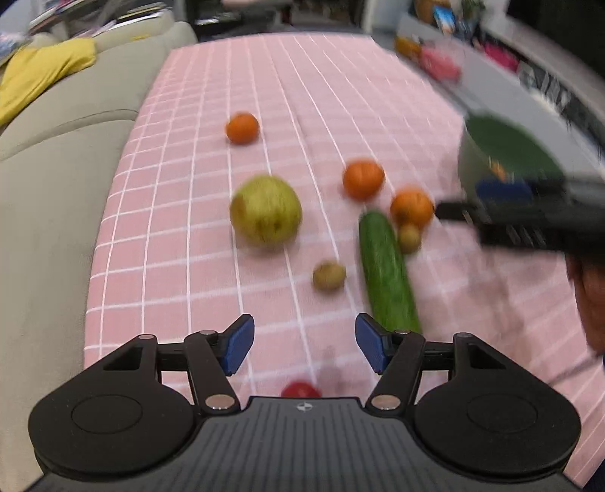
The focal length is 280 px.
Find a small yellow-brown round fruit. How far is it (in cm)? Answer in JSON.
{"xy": [328, 274], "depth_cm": 23.3}
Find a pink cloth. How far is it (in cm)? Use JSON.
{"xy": [331, 100], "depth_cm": 42.5}
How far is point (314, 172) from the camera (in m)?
0.324
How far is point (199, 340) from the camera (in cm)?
9.4
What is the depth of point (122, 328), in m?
0.215
